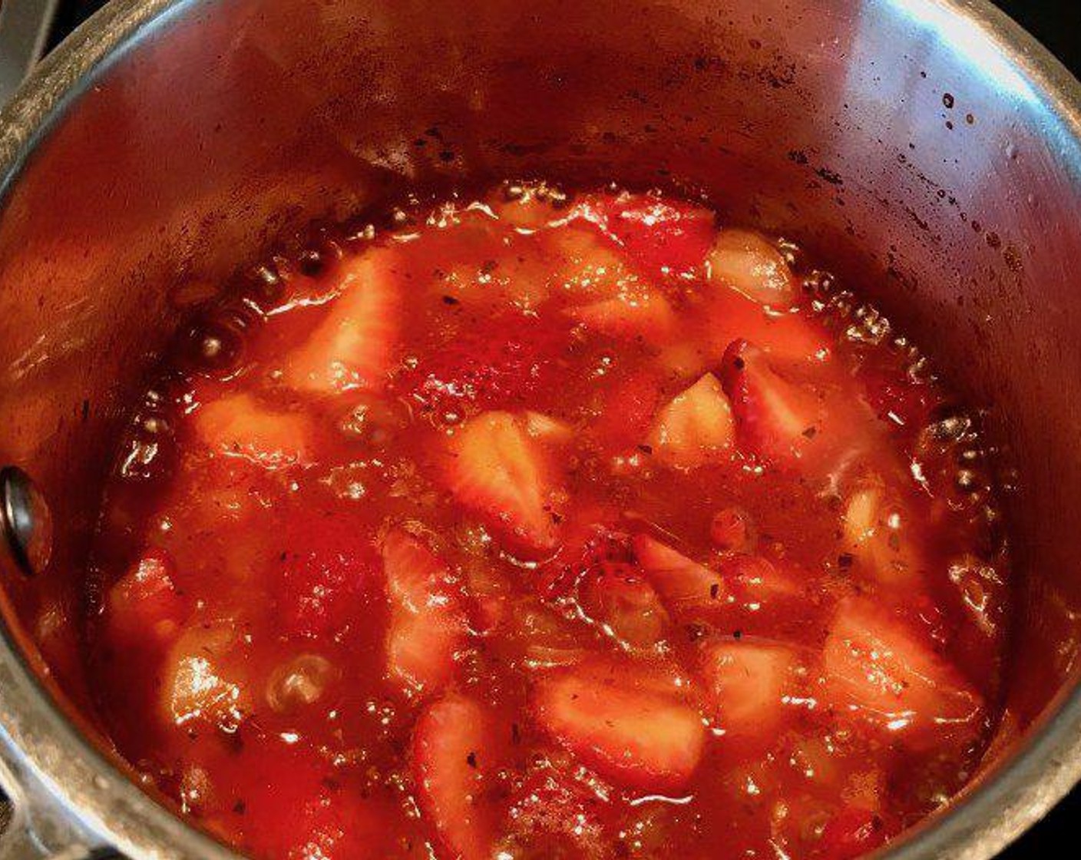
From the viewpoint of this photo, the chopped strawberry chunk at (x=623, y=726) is 11.8 inches away.
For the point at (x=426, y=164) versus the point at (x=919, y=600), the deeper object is the point at (x=426, y=164).
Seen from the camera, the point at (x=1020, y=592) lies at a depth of 13.0 inches.
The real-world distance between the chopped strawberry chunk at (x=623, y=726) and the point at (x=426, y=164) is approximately 5.1 inches.
